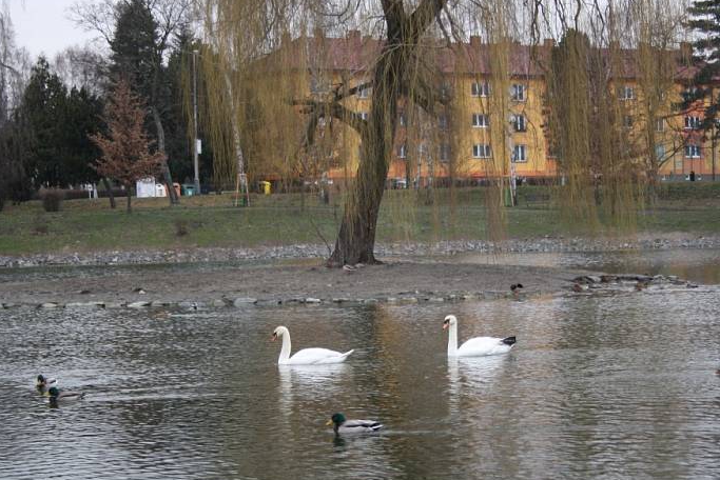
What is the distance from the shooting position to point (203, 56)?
28.9m

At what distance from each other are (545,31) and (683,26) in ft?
10.8

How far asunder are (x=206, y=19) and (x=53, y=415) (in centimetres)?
1461

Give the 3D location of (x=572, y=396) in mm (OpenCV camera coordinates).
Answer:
(3021, 2221, 15604)

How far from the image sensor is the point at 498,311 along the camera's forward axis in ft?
86.9

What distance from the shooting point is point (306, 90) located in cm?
2740

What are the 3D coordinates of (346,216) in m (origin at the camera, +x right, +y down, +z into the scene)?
(-0.39, -0.67, 31.20)

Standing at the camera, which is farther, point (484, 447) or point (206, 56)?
point (206, 56)

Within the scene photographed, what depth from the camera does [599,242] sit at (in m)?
54.6

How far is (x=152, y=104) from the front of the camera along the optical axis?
73.4m

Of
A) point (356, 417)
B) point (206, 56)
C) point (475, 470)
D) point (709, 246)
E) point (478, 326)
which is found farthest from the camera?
point (709, 246)

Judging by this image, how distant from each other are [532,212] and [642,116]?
34150mm

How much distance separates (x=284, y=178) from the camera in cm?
2998

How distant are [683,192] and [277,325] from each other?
50.6 metres

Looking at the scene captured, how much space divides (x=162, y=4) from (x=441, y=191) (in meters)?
46.1

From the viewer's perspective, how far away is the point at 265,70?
27838 millimetres

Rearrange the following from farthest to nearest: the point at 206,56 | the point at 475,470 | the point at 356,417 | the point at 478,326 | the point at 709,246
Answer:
the point at 709,246, the point at 206,56, the point at 478,326, the point at 356,417, the point at 475,470

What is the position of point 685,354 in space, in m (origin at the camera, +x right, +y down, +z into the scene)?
(5.63, 1.98, 18.99)

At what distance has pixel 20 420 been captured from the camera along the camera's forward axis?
15415mm

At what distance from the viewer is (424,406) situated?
1527 cm

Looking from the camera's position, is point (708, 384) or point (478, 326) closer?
point (708, 384)

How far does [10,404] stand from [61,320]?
10.8 m

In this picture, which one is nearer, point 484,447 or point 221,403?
point 484,447
